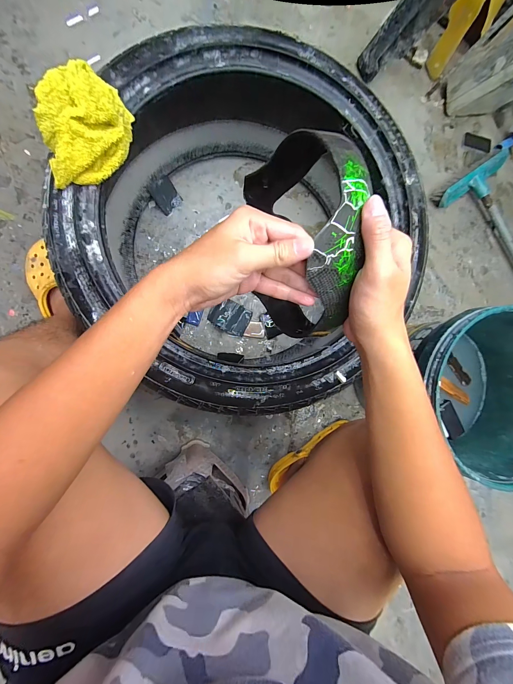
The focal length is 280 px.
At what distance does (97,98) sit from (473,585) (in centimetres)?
66.9

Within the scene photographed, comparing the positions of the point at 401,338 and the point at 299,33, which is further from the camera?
the point at 299,33

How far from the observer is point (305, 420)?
0.738 m

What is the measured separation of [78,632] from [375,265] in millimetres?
438

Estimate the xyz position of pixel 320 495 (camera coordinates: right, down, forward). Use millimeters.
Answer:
(80, 192, 349)

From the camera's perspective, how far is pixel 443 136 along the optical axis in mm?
826

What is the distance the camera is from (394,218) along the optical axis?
20.68 inches

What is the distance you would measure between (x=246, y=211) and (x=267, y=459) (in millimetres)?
644

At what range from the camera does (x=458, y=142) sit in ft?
2.741

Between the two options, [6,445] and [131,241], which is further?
[131,241]

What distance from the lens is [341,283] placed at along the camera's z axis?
0.781 ft

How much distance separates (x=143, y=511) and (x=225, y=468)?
1.052 ft

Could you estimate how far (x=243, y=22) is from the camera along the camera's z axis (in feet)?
2.401

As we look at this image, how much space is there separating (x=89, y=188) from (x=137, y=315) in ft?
1.176

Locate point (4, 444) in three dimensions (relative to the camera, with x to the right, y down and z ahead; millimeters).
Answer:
(-157, 64, 174)

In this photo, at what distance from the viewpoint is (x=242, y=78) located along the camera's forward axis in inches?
25.03

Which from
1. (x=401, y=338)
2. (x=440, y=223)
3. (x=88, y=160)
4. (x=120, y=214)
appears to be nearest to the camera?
(x=401, y=338)

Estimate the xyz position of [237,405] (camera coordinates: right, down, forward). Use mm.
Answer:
(-31, 105, 463)

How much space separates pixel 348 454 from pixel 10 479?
318 mm

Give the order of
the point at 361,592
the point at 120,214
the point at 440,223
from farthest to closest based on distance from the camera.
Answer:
the point at 440,223 > the point at 120,214 > the point at 361,592

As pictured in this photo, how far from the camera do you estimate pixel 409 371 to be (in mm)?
237

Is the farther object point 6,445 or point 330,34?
point 330,34

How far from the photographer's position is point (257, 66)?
487 mm
